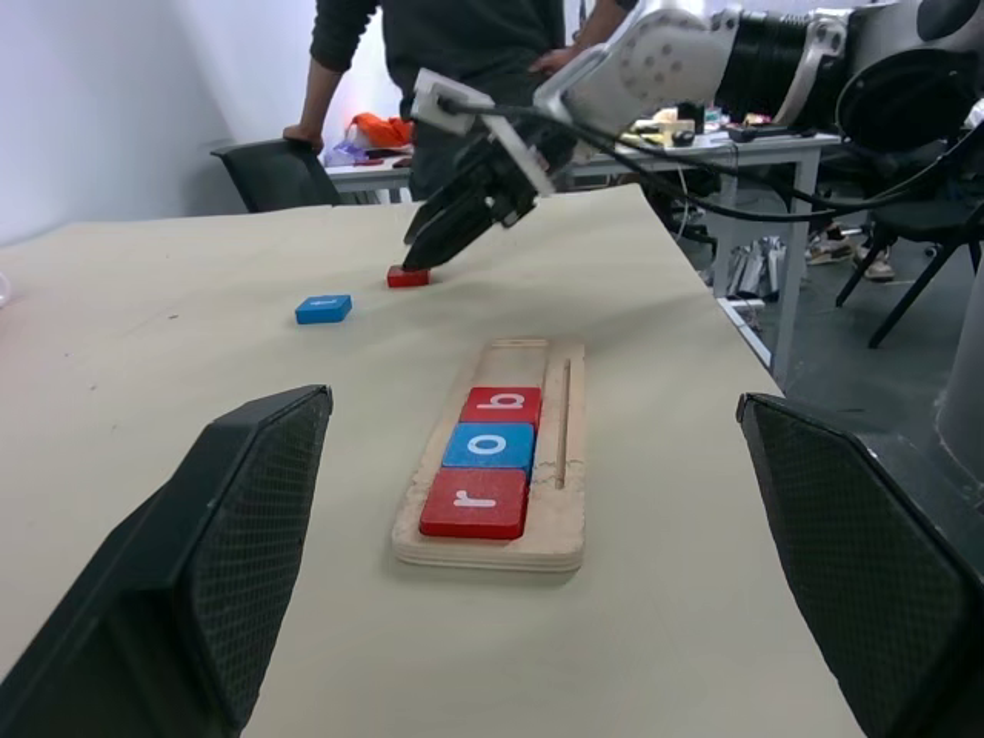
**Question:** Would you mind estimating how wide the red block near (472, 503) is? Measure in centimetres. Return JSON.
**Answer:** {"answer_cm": 3.1}

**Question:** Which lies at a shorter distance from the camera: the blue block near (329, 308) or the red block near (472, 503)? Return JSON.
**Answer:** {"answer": "red block"}

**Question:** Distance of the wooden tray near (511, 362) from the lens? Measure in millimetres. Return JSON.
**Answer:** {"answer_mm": 291}

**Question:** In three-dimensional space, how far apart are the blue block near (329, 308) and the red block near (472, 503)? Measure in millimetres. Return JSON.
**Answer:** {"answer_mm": 217}

